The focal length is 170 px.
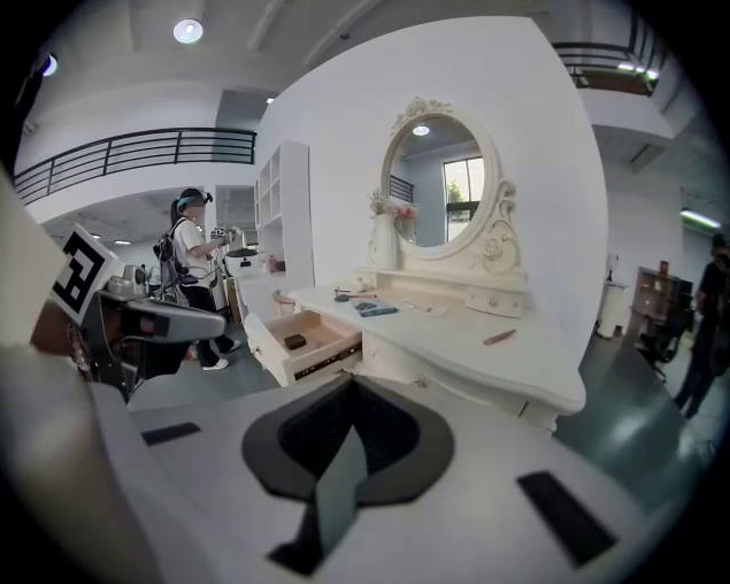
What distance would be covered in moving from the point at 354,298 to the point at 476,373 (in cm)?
47.1

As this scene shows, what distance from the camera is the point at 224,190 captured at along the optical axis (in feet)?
7.944

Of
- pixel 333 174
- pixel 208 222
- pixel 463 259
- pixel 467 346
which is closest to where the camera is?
pixel 467 346

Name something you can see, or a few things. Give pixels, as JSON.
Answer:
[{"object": "oval mirror", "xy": [440, 183]}]

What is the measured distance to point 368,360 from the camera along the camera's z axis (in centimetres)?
47.9

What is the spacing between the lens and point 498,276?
0.514 meters

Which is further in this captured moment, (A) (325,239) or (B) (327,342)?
(A) (325,239)

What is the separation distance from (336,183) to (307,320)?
921 millimetres

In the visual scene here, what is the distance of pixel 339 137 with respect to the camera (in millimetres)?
932

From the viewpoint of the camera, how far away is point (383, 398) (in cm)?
7.8

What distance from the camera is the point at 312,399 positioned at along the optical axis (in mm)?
73

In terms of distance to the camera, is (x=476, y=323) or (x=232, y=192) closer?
(x=476, y=323)

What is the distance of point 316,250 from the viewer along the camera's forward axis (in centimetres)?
138.6

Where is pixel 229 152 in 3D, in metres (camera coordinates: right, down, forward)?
(-2.574, -2.712, 2.232)

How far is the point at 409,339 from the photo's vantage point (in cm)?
35.5

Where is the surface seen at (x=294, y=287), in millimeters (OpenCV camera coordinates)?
(-581, -34, 1373)

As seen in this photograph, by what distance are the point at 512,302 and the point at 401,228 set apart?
1.753 ft

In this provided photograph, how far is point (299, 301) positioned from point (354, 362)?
34.0 centimetres
